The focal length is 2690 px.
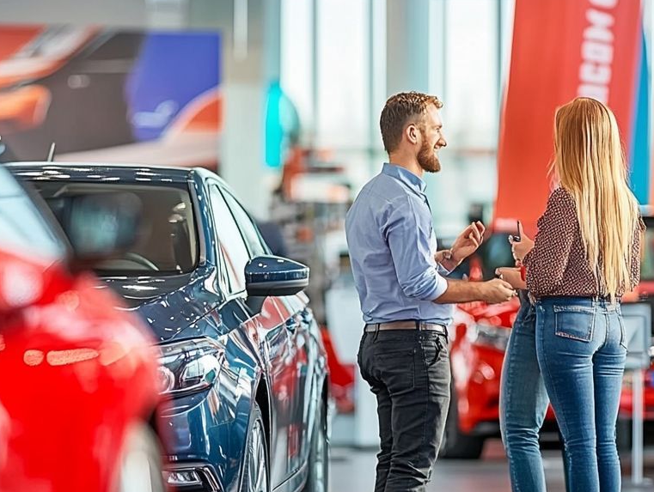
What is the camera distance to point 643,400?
17.3 meters

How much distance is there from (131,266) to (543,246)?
5.06ft

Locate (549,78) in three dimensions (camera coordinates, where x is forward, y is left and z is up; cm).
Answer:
(1952, -161, 122)

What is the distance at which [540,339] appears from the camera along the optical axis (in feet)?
33.1

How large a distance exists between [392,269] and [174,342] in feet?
3.57

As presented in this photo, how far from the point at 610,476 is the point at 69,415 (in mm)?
6094

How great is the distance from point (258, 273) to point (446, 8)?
42.1 metres

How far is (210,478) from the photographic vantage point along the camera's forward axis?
8815mm

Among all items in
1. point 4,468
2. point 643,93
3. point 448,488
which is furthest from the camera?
point 643,93

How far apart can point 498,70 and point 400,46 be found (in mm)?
20809

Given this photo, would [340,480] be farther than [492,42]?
No

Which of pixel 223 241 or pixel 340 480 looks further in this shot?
pixel 340 480

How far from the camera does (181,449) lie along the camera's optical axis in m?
8.79

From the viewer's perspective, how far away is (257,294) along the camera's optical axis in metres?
9.90

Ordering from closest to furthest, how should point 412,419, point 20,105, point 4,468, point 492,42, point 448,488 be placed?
point 4,468 → point 412,419 → point 448,488 → point 20,105 → point 492,42

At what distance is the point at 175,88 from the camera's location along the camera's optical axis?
30.2m

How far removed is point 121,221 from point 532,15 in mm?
14547

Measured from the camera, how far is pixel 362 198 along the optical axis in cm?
975

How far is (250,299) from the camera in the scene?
33.9ft

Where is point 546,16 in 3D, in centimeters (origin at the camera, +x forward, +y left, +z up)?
(1955, -159, 167)

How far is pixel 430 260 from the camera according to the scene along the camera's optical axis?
9508 mm

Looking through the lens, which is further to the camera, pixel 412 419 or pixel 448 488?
pixel 448 488

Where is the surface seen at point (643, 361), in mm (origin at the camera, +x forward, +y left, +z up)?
(16201, -1906, -699)
